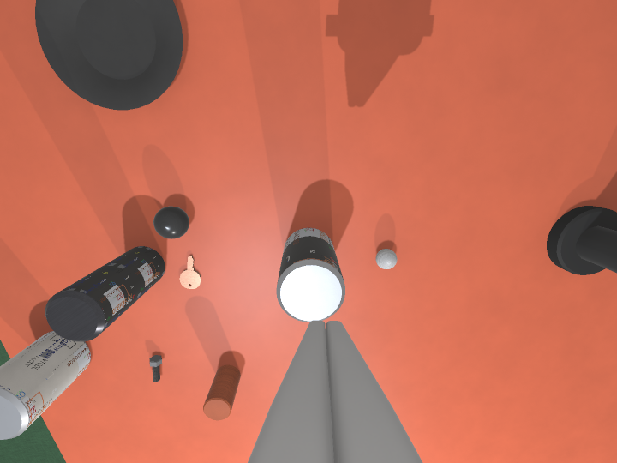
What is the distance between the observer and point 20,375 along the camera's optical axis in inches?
13.57

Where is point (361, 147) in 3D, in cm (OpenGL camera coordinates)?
(6.4, 10.2, -36.6)

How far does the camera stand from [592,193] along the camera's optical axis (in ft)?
1.267

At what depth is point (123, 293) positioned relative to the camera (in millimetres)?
308

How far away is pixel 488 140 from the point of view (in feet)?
1.202

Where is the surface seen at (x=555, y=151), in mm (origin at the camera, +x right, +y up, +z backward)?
(304, 99, -371)

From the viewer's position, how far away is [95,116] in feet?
1.154

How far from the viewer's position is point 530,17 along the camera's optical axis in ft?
1.089

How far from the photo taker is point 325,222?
1.282 feet

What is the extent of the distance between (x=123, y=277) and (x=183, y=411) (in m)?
0.275

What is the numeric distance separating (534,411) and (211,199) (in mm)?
592

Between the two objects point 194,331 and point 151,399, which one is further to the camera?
point 151,399

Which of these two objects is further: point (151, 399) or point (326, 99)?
point (151, 399)

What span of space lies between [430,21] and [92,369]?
638 mm

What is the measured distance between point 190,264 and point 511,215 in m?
0.425

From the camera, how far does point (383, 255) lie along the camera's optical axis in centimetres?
38.1

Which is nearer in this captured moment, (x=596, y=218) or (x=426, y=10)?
(x=426, y=10)
